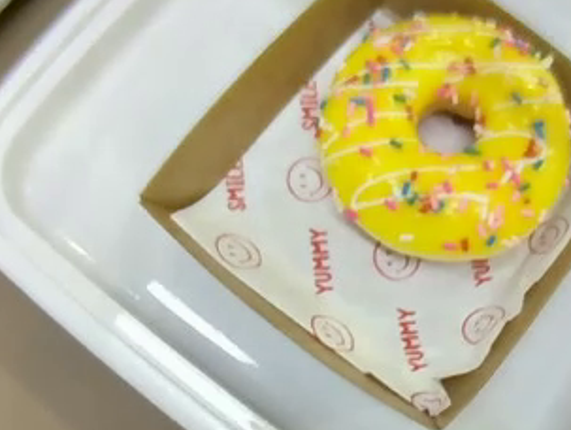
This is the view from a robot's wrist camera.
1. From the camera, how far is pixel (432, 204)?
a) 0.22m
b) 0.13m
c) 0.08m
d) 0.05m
a
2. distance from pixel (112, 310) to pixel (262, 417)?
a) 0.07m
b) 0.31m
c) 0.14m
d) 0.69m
a
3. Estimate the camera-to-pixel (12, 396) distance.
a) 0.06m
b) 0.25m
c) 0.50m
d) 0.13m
b
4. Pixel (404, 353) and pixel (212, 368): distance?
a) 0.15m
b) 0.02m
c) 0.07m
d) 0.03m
c
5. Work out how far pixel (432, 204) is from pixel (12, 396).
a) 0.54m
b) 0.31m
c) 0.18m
c
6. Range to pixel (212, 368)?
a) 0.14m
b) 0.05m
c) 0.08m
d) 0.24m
d
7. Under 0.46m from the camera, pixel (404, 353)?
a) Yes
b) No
a
